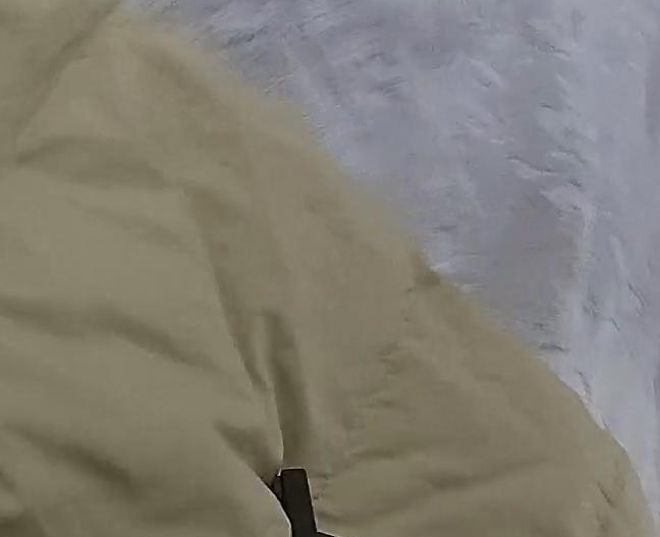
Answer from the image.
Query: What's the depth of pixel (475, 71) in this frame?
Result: 23.6 cm
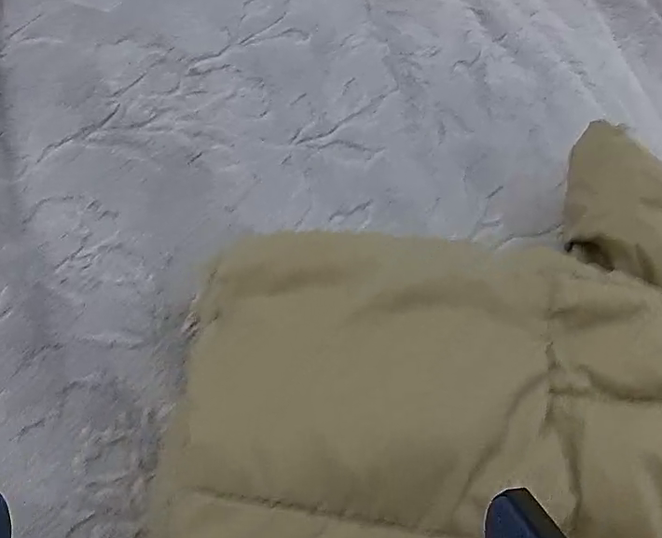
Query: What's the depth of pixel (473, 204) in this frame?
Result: 27.8 cm
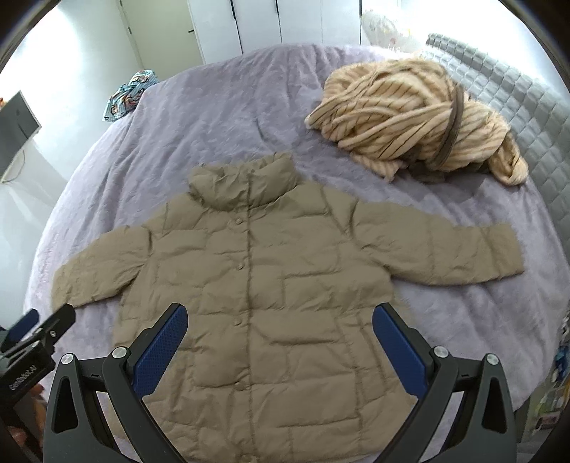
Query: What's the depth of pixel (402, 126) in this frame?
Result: 36.6 cm
